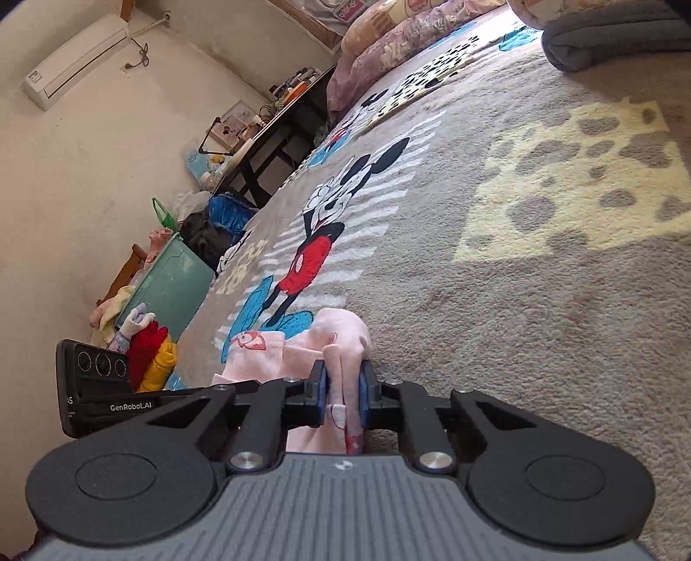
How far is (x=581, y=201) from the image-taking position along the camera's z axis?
0.402 feet

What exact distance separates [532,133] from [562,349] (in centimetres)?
16.9

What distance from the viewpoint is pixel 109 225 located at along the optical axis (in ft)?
4.748

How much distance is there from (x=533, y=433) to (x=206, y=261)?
1467mm

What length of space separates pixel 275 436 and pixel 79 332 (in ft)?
6.240

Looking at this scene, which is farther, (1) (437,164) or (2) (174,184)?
(2) (174,184)

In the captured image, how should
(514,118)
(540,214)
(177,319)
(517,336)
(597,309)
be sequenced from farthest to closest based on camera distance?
(177,319) → (514,118) → (540,214) → (517,336) → (597,309)

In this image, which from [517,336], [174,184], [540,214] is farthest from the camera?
[174,184]

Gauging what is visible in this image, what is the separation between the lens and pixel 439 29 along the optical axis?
0.752 m

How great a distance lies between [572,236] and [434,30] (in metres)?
1.077

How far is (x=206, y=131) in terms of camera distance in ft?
5.804

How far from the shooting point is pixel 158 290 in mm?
1198

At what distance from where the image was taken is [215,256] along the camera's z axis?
4.384 feet

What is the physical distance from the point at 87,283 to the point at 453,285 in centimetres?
188.9

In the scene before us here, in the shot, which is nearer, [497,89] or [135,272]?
[497,89]

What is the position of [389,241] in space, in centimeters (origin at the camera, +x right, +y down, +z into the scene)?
(3.6, -3.7, 23.9)

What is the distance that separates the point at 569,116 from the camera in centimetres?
15.8

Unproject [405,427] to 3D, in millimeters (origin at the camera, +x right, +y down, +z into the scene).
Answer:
(15, 33, 71)

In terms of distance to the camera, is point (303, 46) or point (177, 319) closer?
point (177, 319)

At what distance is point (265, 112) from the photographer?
5.924 feet

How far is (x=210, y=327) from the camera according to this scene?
20.89 inches

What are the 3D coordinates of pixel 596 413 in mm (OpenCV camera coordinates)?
(83, 40, 75)

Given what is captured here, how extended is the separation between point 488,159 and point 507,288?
0.410ft
